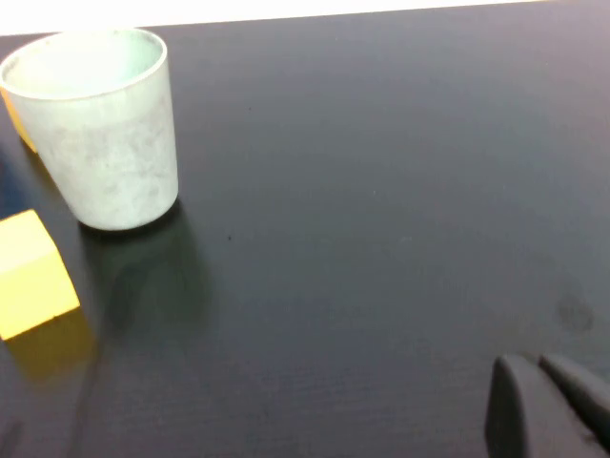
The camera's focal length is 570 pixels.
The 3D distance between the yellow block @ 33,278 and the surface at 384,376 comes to 15.8cm.
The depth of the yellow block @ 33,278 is 25.5cm.
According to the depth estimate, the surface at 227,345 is 25.7cm from the camera.
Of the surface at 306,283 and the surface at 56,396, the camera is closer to the surface at 56,396.
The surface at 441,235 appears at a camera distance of 31.2cm.
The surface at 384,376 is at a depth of 24.2cm.
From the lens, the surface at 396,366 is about 24.6cm away.
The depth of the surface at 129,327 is 26.7cm.
